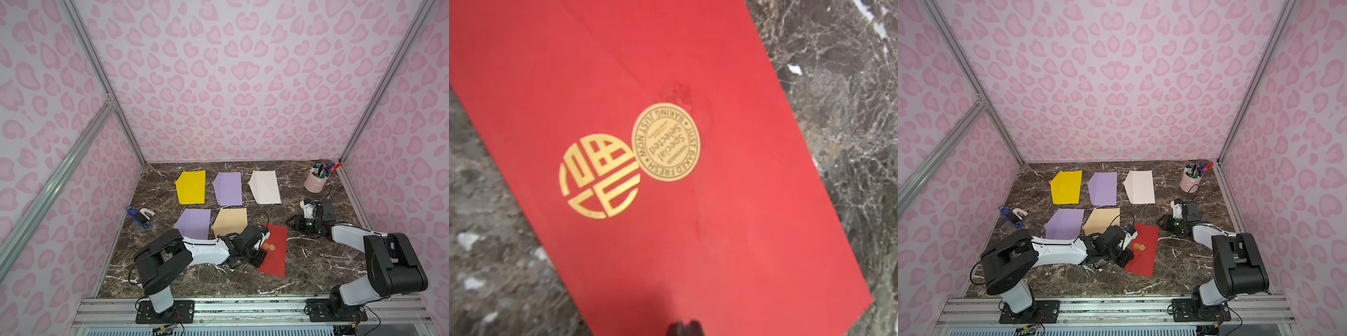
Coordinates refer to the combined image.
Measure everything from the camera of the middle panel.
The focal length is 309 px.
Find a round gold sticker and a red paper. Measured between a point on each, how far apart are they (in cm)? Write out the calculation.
Round gold sticker: pixel (666, 142), depth ≈ 11.1 cm
Red paper: pixel (636, 57), depth ≈ 10.9 cm
Offset across the image ≈ 3.0 cm
Depth offset = 11.1 − 10.9 = 0.2 cm
Distance = √(offset across the image² + depth offset²) = √(3.0² + 0.2²) = 3.0 cm
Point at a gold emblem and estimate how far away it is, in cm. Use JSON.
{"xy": [599, 175], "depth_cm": 10.1}
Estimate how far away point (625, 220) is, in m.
0.10
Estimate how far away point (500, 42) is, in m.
0.09
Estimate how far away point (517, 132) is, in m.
0.09
